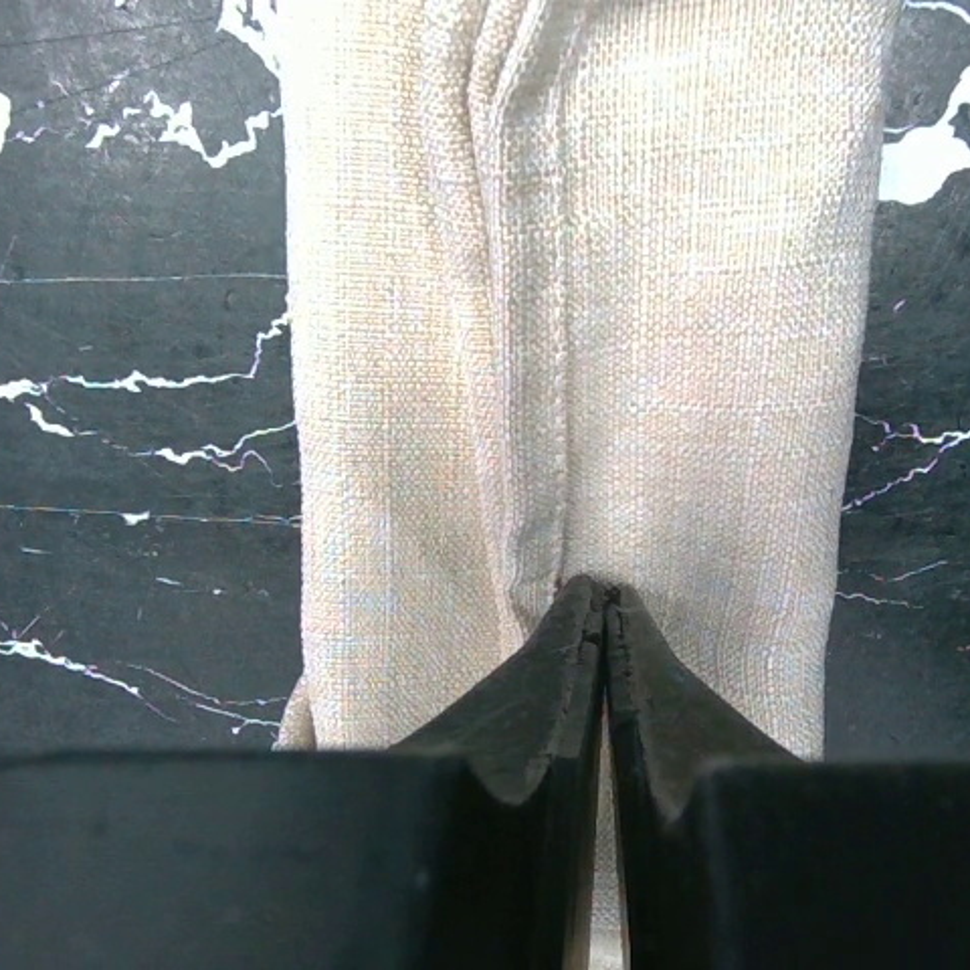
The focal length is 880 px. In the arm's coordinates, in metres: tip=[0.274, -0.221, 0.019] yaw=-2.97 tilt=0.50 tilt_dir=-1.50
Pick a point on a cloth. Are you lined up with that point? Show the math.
Cloth: pixel (580, 166)
Where the gripper would land: (601, 578)
Error right in the image ≈ -0.002 m
Error up in the image ≈ 0.069 m
Image right, in the arm's axes = (cos(yaw), sin(yaw)) = (cos(-2.97), sin(-2.97)) = (-0.985, -0.171)
Image up, in the arm's axes = (-sin(yaw), cos(yaw)) = (0.171, -0.985)
Move = error right × image right + error up × image up = -0.002 × (-0.985, -0.171) + 0.069 × (0.171, -0.985) = (0.014, -0.068) m
Target = tip + move = (0.274, -0.221) + (0.014, -0.068) = (0.288, -0.289) m
Length of the move = √(0.014² + (-0.068)²) = 0.069 m
Lined up (within 0.02 m)? 0.069 ≥ 0.02, so no
